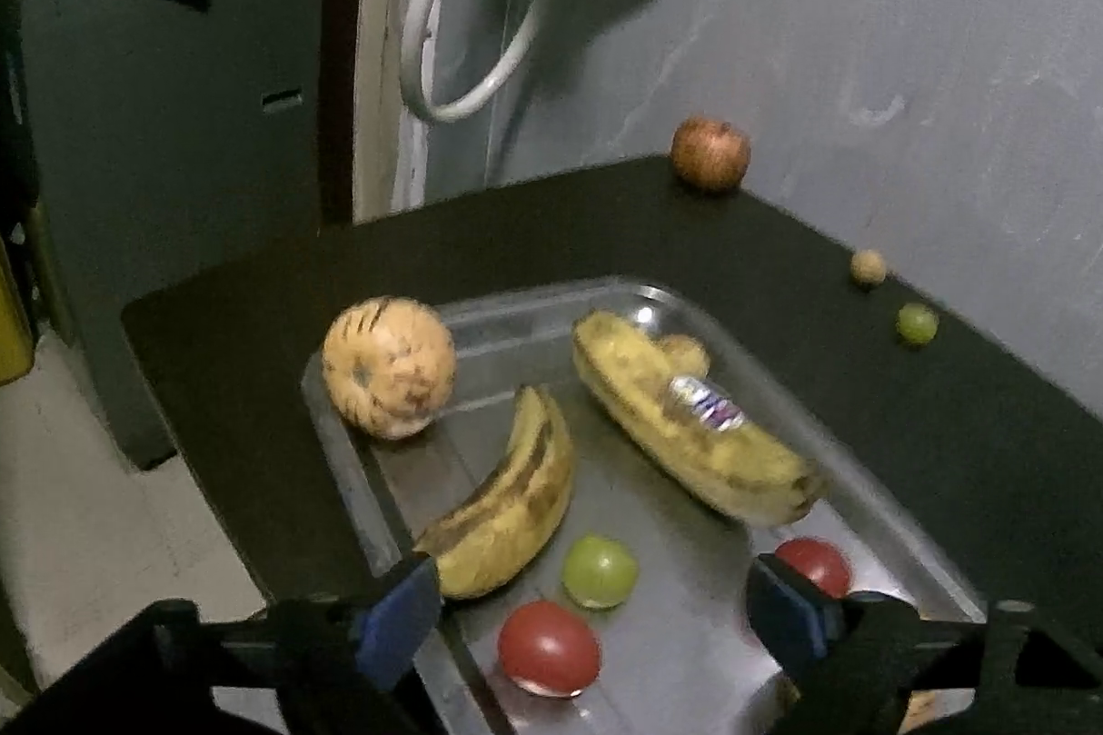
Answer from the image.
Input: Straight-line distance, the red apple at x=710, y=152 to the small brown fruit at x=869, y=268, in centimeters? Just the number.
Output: 15
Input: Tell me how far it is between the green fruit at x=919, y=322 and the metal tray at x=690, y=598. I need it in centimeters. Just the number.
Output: 27
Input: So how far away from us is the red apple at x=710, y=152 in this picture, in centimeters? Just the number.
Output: 49
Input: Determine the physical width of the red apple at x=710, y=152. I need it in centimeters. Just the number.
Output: 6
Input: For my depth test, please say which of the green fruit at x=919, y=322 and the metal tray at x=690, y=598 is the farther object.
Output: green fruit
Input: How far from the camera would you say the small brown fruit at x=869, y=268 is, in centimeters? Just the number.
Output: 45
